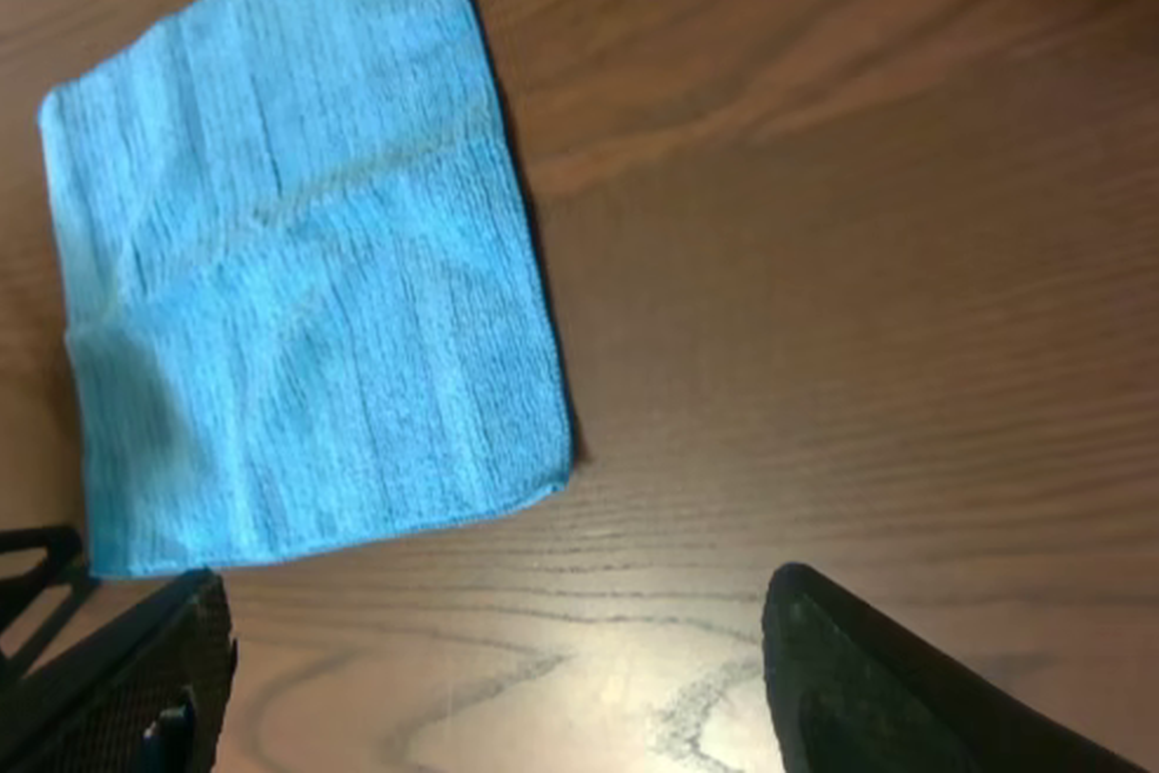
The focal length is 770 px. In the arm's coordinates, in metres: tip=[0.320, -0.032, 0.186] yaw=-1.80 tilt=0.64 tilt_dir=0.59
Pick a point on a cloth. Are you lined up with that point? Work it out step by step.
Cloth: at (313, 346)
Where the gripper would land, going straight down: (760, 444)
Gap right in the picture ~ -0.205 m
Gap up in the picture ~ 0.032 m
Picture right, in the arm's axes = (cos(yaw), sin(yaw)) = (cos(-1.80), sin(-1.80)) = (-0.227, -0.974)
Picture up, in the arm's axes = (-sin(yaw), cos(yaw)) = (0.974, -0.227)
Move = gap right * picture right + gap up * picture up = -0.205 * (-0.227, -0.974) + 0.032 * (0.974, -0.227) = (0.078, 0.192) m
Goal = tip + move = (0.320, -0.032) + (0.078, 0.192) = (0.398, 0.160) m
Distance to move = sqrt(0.078**2 + 0.192**2) = 0.207 m
Lined up (within 0.02 m)? 0.207 >= 0.02, so no
